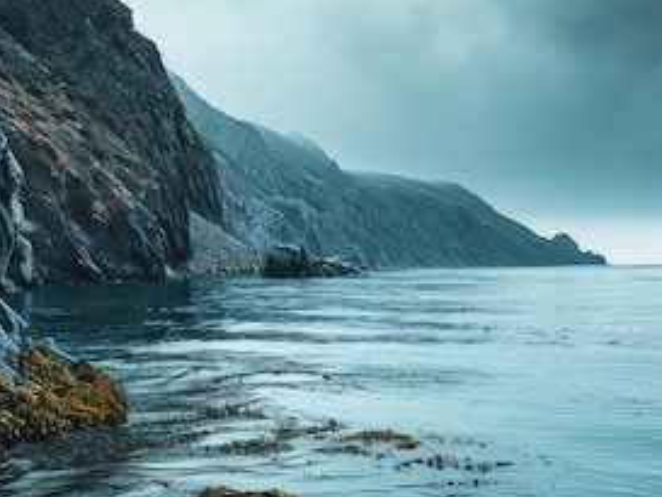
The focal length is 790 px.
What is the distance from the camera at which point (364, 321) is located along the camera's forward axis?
67.2m

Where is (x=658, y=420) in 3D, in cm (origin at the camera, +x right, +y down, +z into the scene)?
(1018, 563, 2745)

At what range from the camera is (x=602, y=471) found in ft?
65.7

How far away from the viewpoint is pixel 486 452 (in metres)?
21.7

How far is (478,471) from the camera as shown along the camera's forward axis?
19.3 meters

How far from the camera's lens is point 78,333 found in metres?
46.3

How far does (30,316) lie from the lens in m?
54.9

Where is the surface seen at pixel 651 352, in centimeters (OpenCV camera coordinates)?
(1773, 619, 4929)

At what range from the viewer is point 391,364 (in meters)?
40.0

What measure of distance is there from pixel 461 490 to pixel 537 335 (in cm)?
4328

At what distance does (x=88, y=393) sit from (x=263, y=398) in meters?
6.97

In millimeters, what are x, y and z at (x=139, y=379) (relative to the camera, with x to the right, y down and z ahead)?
(-7738, 5313, 30988)

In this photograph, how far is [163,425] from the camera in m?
22.7

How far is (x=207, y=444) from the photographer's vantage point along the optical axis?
67.1 feet

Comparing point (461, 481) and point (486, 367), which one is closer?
point (461, 481)

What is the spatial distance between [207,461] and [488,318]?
5892cm

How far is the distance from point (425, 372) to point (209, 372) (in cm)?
1034

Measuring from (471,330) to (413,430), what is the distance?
3833 cm

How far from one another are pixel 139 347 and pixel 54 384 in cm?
1821
